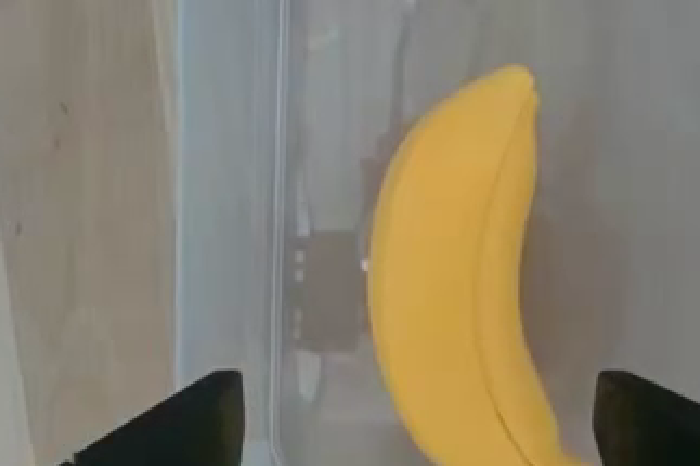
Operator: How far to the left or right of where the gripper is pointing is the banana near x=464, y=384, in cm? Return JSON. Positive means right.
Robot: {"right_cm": 1.0}
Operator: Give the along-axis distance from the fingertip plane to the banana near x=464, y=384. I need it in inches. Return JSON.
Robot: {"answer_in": 1.1}
